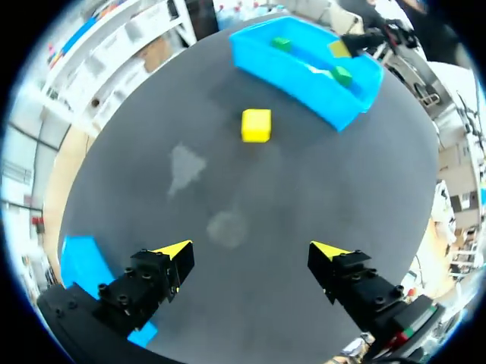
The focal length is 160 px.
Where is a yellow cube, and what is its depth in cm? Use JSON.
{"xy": [257, 119], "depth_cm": 18.2}
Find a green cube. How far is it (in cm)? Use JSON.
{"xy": [339, 72], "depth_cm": 19.0}
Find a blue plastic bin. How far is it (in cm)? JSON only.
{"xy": [285, 70], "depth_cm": 17.6}
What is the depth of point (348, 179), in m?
0.196
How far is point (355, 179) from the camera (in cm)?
19.5
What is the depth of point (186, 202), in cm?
19.6
